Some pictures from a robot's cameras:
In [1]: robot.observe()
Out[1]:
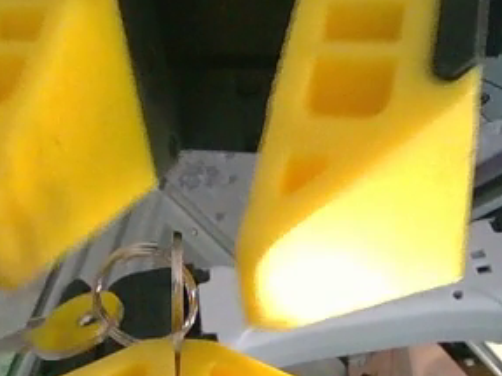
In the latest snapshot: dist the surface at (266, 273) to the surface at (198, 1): 8 centimetres
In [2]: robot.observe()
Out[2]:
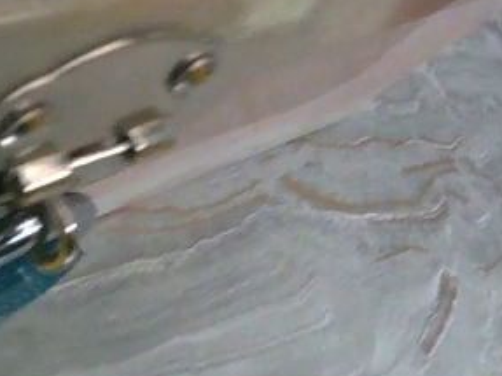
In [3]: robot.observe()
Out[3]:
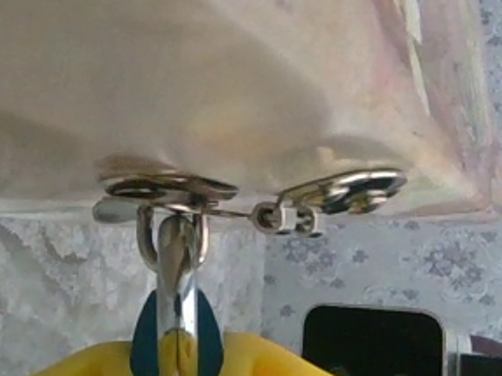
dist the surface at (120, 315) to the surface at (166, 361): 25 centimetres
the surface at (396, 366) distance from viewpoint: 20 centimetres
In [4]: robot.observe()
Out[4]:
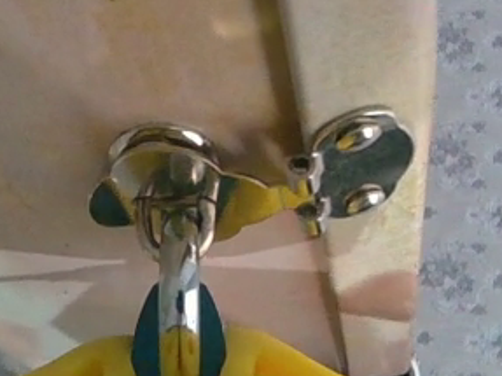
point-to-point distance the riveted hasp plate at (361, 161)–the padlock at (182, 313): 3 centimetres
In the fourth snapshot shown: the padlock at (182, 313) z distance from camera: 8 centimetres
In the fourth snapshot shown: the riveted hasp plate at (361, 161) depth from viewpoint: 9 centimetres
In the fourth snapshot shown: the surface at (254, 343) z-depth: 9 centimetres
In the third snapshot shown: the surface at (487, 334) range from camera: 65 centimetres
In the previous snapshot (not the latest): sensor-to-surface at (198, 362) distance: 8 centimetres
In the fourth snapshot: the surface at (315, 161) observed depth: 9 centimetres
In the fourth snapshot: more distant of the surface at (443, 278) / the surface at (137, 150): The surface at (443, 278)
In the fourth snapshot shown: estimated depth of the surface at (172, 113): 8 centimetres
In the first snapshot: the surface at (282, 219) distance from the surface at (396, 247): 2 centimetres
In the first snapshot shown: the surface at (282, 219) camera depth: 8 centimetres
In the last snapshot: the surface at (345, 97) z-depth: 8 centimetres
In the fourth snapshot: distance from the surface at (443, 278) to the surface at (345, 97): 63 centimetres
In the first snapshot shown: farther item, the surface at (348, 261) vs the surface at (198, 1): The surface at (198, 1)
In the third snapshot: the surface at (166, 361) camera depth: 8 centimetres
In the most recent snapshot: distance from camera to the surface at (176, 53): 7 centimetres
